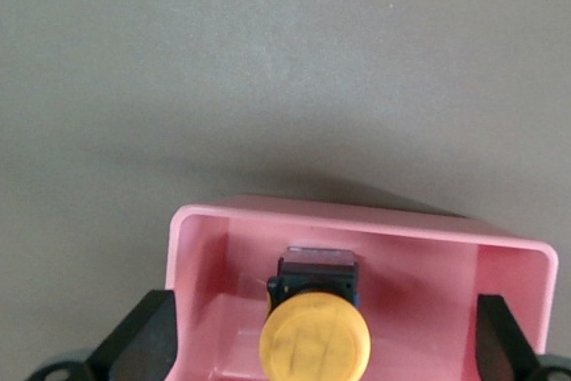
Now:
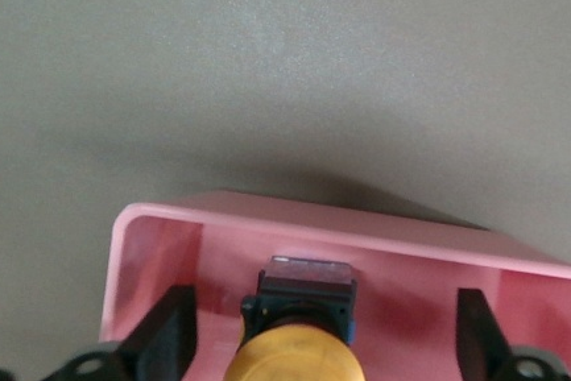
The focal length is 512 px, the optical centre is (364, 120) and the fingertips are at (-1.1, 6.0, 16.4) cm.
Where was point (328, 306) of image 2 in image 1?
[337, 282]
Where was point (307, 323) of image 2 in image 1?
[323, 291]
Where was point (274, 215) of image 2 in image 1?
[291, 210]
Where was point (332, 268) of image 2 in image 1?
[338, 254]
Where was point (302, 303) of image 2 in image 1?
[316, 280]
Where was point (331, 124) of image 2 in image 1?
[331, 135]
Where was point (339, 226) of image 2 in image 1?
[343, 217]
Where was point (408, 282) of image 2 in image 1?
[401, 263]
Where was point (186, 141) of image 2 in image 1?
[211, 155]
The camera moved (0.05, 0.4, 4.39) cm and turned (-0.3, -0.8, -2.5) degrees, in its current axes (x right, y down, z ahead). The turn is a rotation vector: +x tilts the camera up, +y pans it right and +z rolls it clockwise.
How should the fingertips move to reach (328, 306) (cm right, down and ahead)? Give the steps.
In image 1: (337, 282)
Lens distortion: small
Corrected for the turn = (337, 282) rotated by (0.3, 0.8, 2.5) degrees = (337, 278)
Shift in y = 278 - 306 = -28 px
Pixels from centre = 278 - 120 = 158 px
Depth = (focal length × move down - pixels from centre × move ahead) / shift = (512 × 0.4 - 158 × 4.39) / (-28) = (204.8 - 693.62) / (-28) = -488.82 / (-28) = 17.5 cm
Right of the camera = (x - centre x) × depth / focal length = (328 - 364) × 17.5 / 512 = -1.2 cm
Down from the camera = (y - centre y) × depth / focal length = (306 - 120) × 17.5 / 512 = 6.4 cm
Offset = (right, down, depth) - fingertips = (-1.2, 6.4, 17.5) - (-1.1, 6.0, 16.4) = (-0.1, 0.4, 1.1) cm
Would the fingertips close on that exact spot? maybe
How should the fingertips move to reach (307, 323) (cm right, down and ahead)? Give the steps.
In image 1: (323, 291)
Lens distortion: small
Corrected for the turn = (323, 291) rotated by (0.3, 0.8, 2.5) degrees = (323, 286)
Shift in y = 286 - 323 = -37 px
Pixels from centre = 286 - 120 = 166 px
Depth = (focal length × move down - pixels from centre × move ahead) / shift = (512 × 0.4 - 166 × 4.39) / (-37) = (204.8 - 728.74) / (-37) = -523.94 / (-37) = 14.2 cm
Right of the camera = (x - centre x) × depth / focal length = (307 - 364) × 14.2 / 512 = -1.6 cm
Down from the camera = (y - centre y) × depth / focal length = (323 - 120) × 14.2 / 512 = 5.6 cm
Offset = (right, down, depth) - fingertips = (-1.6, 5.6, 14.2) - (-1.1, 6.0, 16.4) = (-0.5, -0.4, -2.2) cm
Would the fingertips close on that exact spot? yes
